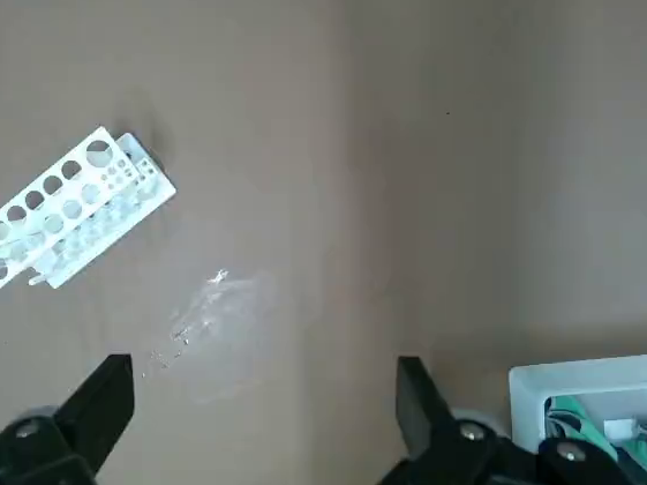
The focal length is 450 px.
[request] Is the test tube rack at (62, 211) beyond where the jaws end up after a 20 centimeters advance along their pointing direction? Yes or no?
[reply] Yes.
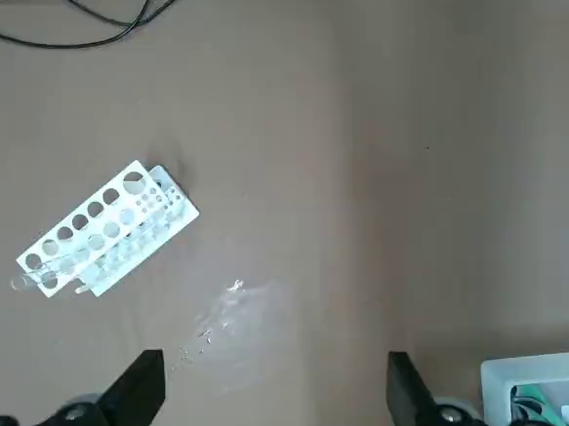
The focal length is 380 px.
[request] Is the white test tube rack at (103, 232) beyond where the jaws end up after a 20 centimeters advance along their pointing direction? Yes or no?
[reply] Yes.
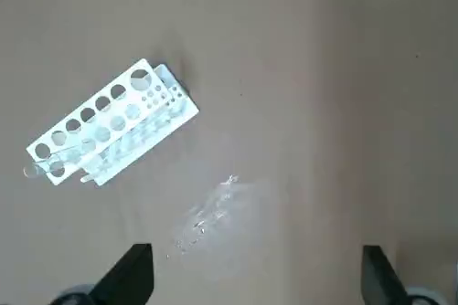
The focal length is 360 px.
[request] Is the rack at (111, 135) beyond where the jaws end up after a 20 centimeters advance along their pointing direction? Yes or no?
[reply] Yes.
